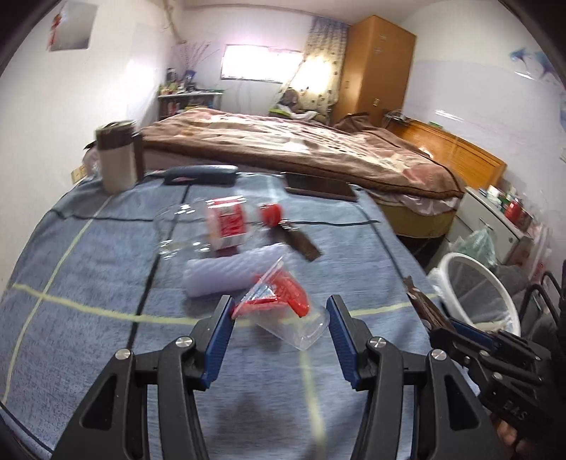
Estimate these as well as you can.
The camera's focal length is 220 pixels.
Operator: Distance between the white-and-brown tumbler @ <117, 156> and the dark case @ <202, 173> please
[A] 17.2 centimeters [B] 33.3 centimeters
Robot: [A]
Operator: Distance between the phone @ <318, 186> and the brown sachet @ <301, 242> please
[A] 11.5 centimeters [B] 20.4 centimeters
Robot: [B]
Operator: Distance between the bed @ <301, 145> and the red lid @ <271, 214> please
[A] 86.8 centimeters [B] 162.0 centimeters
Robot: [A]
